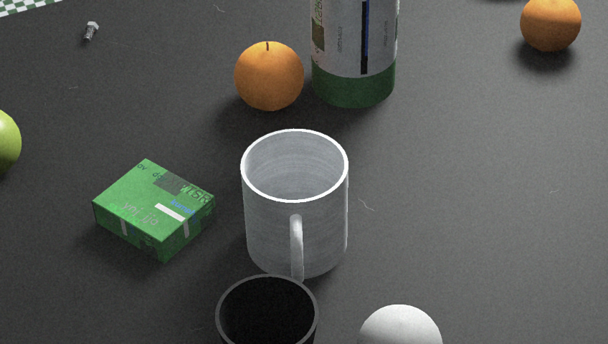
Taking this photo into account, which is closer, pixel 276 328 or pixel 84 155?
pixel 276 328

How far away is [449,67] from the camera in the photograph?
1.102m

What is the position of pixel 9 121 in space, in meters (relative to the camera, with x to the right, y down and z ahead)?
(-0.278, -0.048, 0.971)

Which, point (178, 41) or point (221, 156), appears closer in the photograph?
point (221, 156)

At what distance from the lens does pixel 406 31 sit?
1.151 meters

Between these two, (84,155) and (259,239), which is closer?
(259,239)

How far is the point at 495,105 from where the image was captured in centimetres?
105.5

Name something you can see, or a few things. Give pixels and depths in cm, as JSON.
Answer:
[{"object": "mug", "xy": [295, 221], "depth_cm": 82.6}, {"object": "box", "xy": [155, 210], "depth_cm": 91.5}]

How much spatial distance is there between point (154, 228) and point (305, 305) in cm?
18.4

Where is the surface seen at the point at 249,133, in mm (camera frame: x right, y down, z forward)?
(-55, -38, 1031)

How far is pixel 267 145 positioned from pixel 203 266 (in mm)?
121

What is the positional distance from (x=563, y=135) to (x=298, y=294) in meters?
0.377

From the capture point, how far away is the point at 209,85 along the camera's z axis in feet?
3.569

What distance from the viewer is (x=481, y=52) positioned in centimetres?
112.0

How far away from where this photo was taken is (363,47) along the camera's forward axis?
100.4 centimetres

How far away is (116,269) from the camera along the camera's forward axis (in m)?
0.904

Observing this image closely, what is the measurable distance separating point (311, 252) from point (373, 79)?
240mm

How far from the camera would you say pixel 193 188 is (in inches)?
36.75
